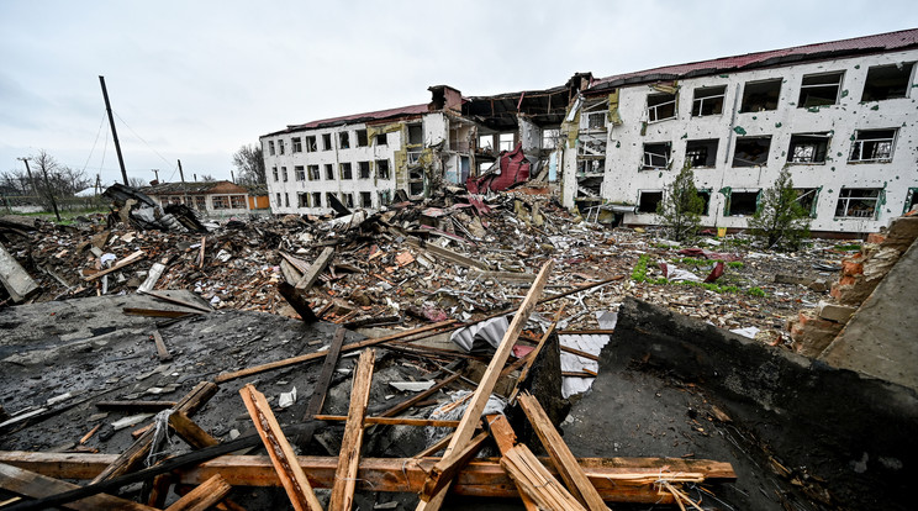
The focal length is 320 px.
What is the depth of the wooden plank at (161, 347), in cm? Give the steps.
Opposite edges: (153, 330), (167, 360)
Physical span ≈ 37.6 cm
Apparent span = √((167 − 153)² + (360 − 330)²) = 33 px
Depth = focal length × physical span / apparent span = 320 × 37.6 / 33 = 364.6 cm
